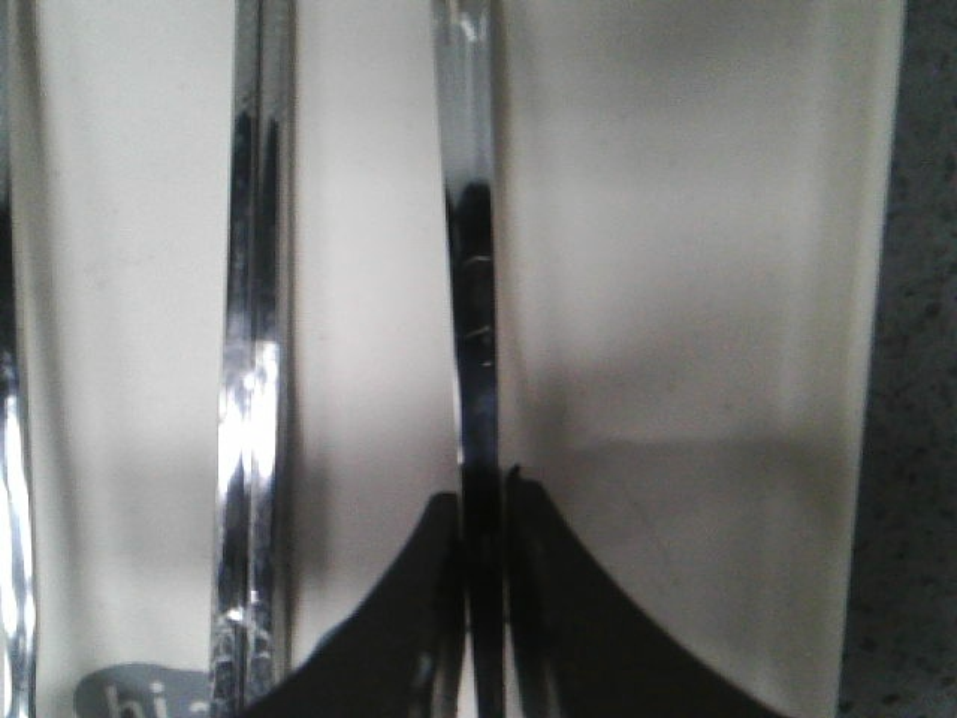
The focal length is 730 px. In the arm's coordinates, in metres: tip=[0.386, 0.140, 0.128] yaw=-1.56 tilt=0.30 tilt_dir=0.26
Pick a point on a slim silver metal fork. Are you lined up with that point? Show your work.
Slim silver metal fork: at (247, 661)
Spot straight below the gripper: (492, 543)
Error right in the image ≈ -0.044 m
Error up in the image ≈ -0.024 m
Image right, in the arm's axes = (cos(yaw), sin(yaw)) = (cos(-1.56), sin(-1.56)) = (0.011, -1.000)
Image up, in the arm's axes = (-sin(yaw), cos(yaw)) = (1.000, 0.011)
Move = error right * image right + error up * image up = -0.044 * (0.011, -1.000) + (-0.024) * (1.000, 0.011) = (-0.024, 0.044) m
Goal = tip + move = (0.386, 0.140) + (-0.024, 0.044) = (0.362, 0.184) m
Distance to move = sqrt((-0.024)^2 + 0.044^2) = 0.050 m
Lined up (within 0.02 m)? 0.050 >= 0.02, so no
